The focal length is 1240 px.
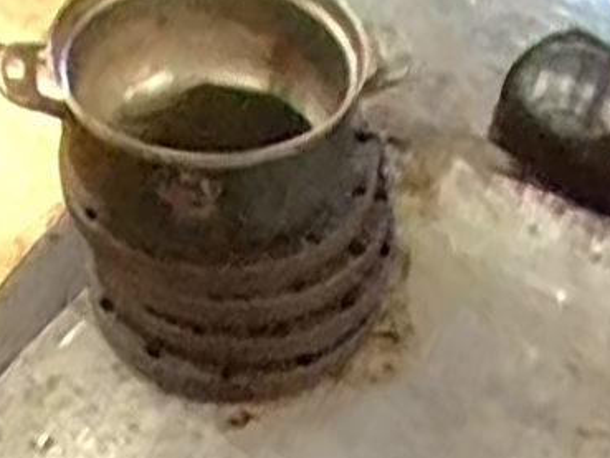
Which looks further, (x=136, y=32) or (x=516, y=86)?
(x=516, y=86)

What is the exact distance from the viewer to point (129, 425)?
106.1cm

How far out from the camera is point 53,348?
111.1cm

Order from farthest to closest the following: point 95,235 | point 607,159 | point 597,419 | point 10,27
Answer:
point 10,27 > point 607,159 > point 597,419 > point 95,235

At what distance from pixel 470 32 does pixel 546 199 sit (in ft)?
1.347

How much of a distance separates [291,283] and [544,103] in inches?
18.03

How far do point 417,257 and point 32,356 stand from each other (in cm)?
38.0

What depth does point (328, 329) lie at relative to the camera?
3.630 feet

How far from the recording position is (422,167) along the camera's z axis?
1270 mm

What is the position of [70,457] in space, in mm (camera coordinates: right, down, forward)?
(-192, 187, 1036)

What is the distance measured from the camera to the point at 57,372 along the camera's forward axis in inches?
43.08

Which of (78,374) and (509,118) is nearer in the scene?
(78,374)

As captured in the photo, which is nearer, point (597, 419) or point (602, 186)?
point (597, 419)

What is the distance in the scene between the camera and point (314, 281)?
1078mm

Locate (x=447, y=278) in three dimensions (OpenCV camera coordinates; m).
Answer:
(0.140, 0.049, 1.216)

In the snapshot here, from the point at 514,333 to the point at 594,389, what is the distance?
89mm

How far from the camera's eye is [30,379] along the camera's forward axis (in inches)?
42.89

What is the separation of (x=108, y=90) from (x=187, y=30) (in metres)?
0.085

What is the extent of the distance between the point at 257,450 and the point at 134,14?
387 mm

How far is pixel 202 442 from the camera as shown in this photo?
1052mm

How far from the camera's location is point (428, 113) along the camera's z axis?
1.410 metres

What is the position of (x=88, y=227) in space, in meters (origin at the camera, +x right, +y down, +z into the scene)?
(-0.174, -0.001, 1.009)

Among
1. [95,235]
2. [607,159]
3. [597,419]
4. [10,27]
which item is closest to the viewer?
[95,235]
